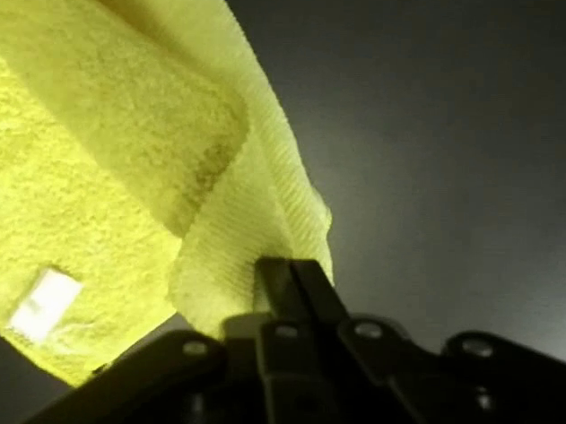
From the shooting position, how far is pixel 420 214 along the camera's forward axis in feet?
1.053

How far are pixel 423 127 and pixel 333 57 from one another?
0.176ft

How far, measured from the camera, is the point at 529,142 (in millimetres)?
318

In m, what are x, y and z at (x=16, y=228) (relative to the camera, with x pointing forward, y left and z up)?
(0.268, 0.114, -0.007)

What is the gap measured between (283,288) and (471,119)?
0.598 feet

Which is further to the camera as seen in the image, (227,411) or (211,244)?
(211,244)

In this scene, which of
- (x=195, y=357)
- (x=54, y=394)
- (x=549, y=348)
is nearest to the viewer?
(x=195, y=357)

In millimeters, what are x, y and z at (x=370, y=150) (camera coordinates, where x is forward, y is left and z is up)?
(300, -37, 27)

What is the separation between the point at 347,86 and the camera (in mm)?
284

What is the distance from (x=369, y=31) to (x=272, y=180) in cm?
12.5

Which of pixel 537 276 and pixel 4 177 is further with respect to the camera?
pixel 537 276

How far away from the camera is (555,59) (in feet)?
0.998

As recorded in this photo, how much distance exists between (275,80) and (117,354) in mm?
140

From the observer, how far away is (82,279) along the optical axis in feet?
0.923

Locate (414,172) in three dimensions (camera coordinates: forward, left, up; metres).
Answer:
(0.310, -0.058, 0.018)

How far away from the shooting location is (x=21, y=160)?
10.26 inches

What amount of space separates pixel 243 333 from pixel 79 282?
16.8cm

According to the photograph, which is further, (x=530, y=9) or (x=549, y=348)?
(x=549, y=348)

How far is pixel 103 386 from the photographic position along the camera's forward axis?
105mm

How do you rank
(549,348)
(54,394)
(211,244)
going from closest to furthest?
1. (211,244)
2. (54,394)
3. (549,348)

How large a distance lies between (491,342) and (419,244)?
201 millimetres

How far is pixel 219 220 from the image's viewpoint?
17.2cm

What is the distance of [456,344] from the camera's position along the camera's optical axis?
13.0 centimetres
